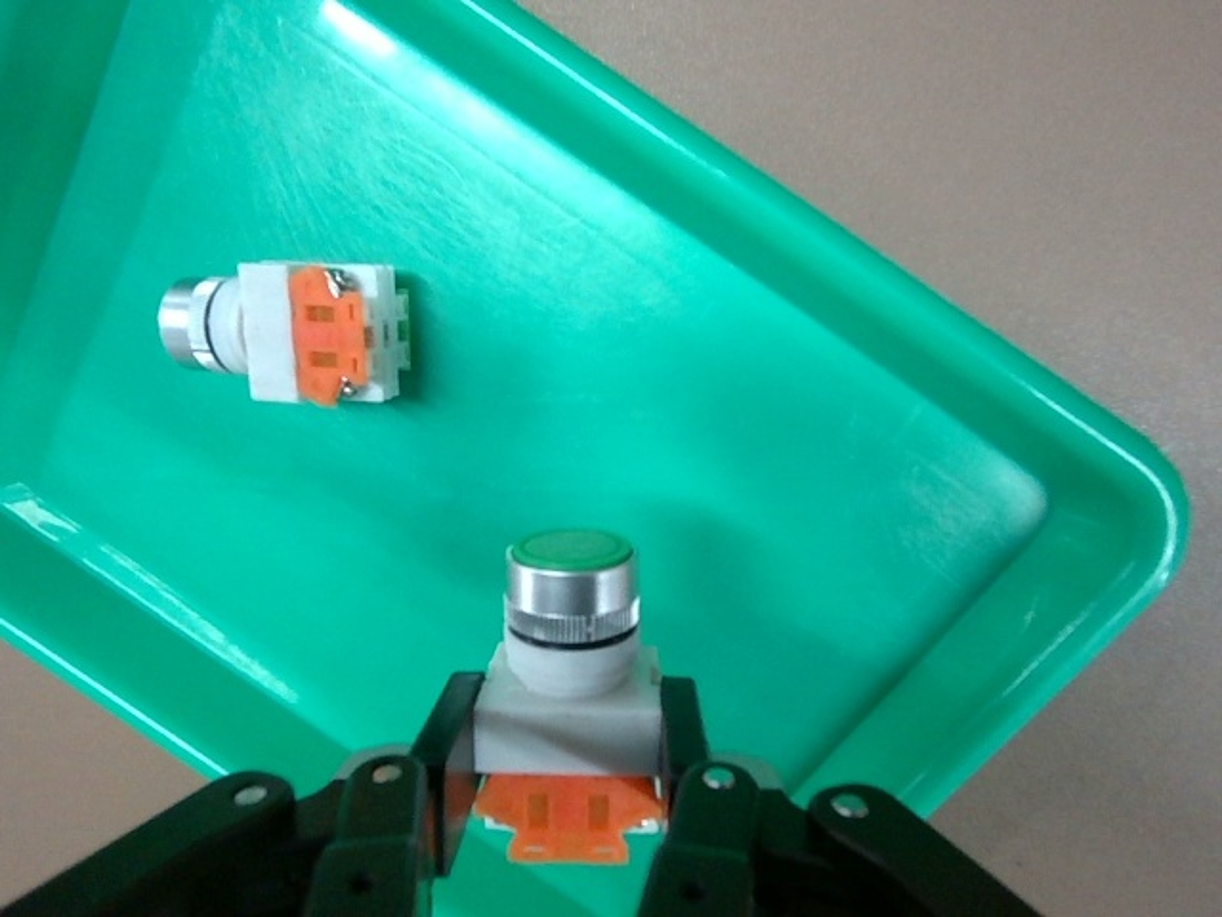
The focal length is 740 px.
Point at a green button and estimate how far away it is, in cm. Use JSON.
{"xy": [575, 549], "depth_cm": 15.3}
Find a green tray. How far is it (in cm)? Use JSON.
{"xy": [892, 530], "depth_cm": 21.3}
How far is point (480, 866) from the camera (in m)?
0.261
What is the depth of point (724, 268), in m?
0.200
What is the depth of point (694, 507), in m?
0.220
